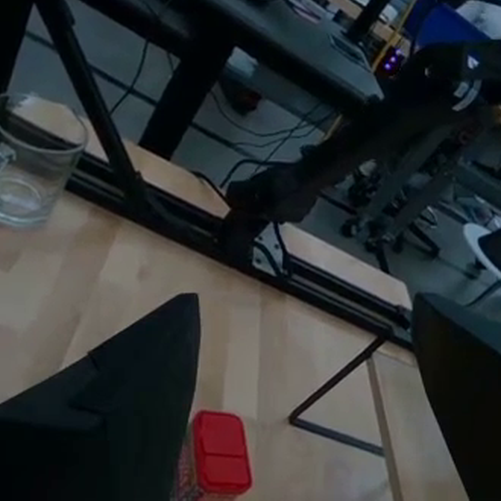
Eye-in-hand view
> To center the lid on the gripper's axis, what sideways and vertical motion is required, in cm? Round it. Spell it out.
Left four centimetres; down twenty-six centimetres.
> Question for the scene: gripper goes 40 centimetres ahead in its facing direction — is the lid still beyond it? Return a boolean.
False
